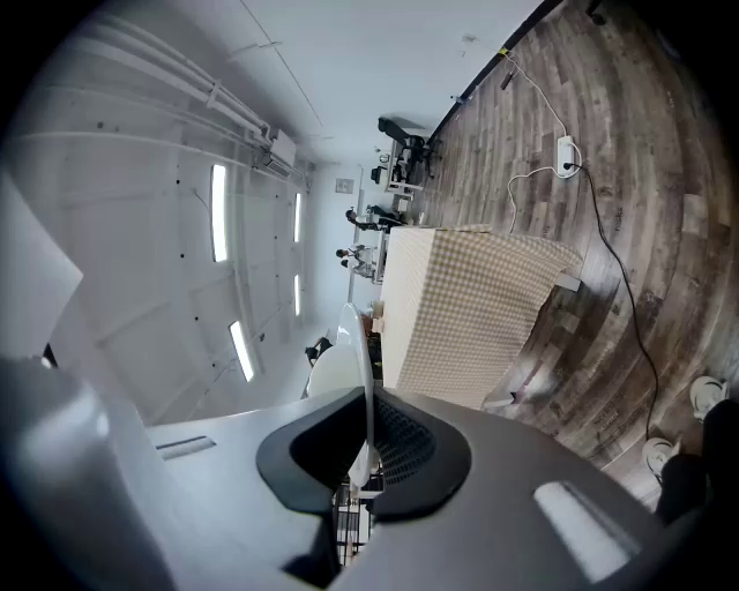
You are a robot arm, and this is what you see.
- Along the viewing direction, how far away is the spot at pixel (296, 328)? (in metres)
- 5.87m
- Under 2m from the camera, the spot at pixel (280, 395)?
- no
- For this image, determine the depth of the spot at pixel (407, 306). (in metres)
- 0.63m
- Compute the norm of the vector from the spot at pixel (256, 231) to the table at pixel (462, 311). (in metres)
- 4.25m
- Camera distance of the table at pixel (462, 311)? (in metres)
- 0.49m
